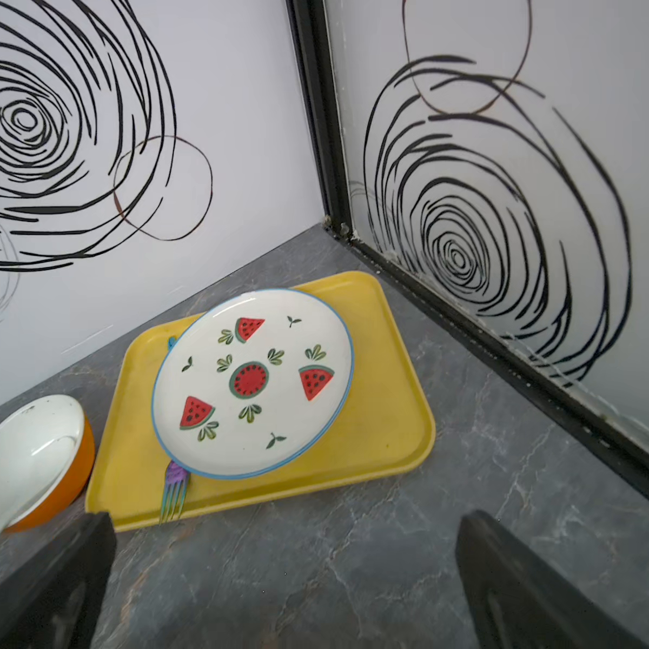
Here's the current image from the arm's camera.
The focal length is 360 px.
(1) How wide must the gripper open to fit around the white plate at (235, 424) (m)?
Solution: Around 0.20 m.
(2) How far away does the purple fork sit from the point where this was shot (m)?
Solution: Around 0.32 m.
